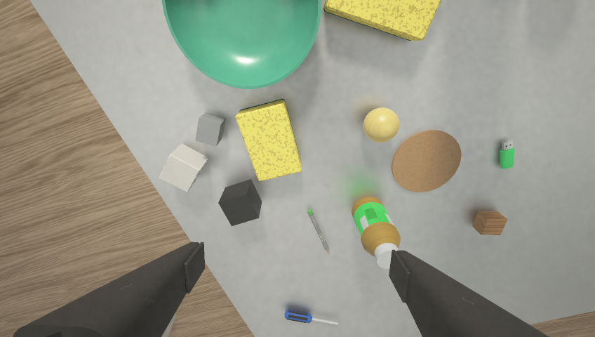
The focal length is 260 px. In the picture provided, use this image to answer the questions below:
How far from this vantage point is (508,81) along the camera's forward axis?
0.33 meters

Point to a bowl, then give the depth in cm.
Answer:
(244, 37), 29.7 cm

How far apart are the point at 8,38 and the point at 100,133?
40.0cm

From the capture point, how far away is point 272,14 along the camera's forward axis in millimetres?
288

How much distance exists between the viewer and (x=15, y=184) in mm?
1158

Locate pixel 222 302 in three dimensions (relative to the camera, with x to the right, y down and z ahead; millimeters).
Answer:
(-432, 772, 1517)

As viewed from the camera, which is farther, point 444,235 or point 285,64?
point 444,235

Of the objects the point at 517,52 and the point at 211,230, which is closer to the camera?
the point at 517,52

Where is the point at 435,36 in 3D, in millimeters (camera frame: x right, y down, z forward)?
(160, -153, 304)

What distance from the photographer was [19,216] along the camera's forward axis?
123.1cm

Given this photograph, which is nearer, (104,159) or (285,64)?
(285,64)

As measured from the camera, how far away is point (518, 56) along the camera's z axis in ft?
1.03

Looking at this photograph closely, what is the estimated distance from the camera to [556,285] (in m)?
0.49

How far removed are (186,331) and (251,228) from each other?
64.09 inches

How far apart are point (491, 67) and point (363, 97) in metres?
0.16

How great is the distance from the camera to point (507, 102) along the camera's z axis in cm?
33.9

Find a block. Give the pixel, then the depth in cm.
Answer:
[210,129], 31.9 cm

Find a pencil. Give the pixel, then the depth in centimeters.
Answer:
[318,229], 41.6 centimeters

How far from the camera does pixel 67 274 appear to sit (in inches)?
55.09

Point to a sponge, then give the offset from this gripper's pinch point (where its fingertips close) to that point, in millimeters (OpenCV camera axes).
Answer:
(269, 140), offset (-34, -84, 181)

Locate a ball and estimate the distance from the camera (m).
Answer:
(381, 125), 0.307 m

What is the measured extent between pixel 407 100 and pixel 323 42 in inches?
5.05

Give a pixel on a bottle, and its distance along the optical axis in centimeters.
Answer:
(376, 229), 33.4 centimeters
